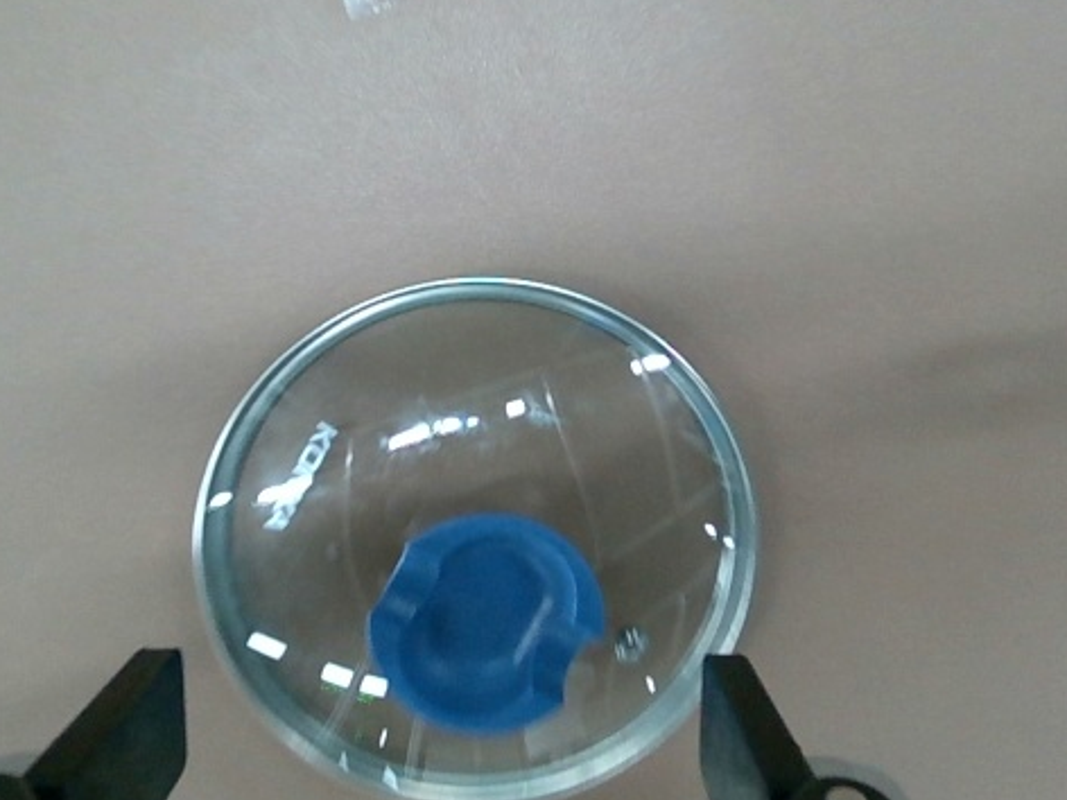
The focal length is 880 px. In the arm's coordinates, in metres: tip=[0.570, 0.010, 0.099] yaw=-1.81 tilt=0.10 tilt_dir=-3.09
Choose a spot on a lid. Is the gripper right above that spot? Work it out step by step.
Lid: at (496, 444)
Going straight down, the gripper lands at: (455, 528)
Error right in the picture: about 0.012 m
Error up in the picture: about 0.010 m
Picture right, in the arm's axes = (cos(yaw), sin(yaw)) = (cos(-1.81), sin(-1.81)) = (-0.237, -0.972)
Picture up, in the arm's axes = (-sin(yaw), cos(yaw)) = (0.972, -0.237)
Move = error right * picture right + error up * picture up = 0.012 * (-0.237, -0.972) + 0.010 * (0.972, -0.237) = (0.007, -0.014) m
Target = tip + move = (0.570, 0.010) + (0.007, -0.014) = (0.577, -0.004) m
Distance to move = sqrt(0.007^2 + (-0.014)^2) = 0.016 m
Lined up (within 0.02 m)? 0.016 < 0.02, so yes
